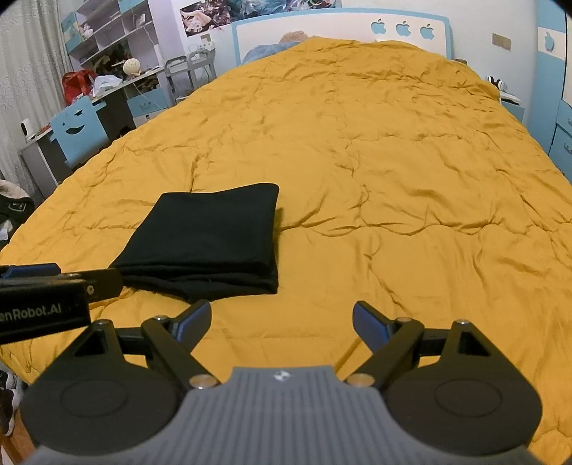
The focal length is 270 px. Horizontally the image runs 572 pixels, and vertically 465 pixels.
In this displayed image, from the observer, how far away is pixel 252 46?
158.5 centimetres

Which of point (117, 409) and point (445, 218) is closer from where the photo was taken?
point (117, 409)

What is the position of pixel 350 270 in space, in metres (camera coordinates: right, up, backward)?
(0.078, -0.037, -0.311)

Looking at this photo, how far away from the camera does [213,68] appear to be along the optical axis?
66.28 inches

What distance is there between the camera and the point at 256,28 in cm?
148.9

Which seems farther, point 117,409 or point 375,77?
point 375,77

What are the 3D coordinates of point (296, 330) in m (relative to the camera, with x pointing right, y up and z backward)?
(0.012, -0.090, -0.256)

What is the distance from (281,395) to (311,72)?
135.1cm

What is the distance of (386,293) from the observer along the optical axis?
0.277 metres

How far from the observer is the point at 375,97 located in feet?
2.681

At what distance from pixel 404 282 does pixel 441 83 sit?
1.200m

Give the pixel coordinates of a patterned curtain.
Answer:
(24, 71)

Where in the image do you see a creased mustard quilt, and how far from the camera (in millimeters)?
(393,179), 444 millimeters

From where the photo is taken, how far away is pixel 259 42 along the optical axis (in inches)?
61.22

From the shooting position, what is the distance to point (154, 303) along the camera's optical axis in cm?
29.0

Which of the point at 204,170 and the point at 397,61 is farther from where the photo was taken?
the point at 397,61

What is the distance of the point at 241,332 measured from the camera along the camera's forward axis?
10.09 inches

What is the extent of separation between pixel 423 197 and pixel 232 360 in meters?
0.372

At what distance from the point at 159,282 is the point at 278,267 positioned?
5.85 inches
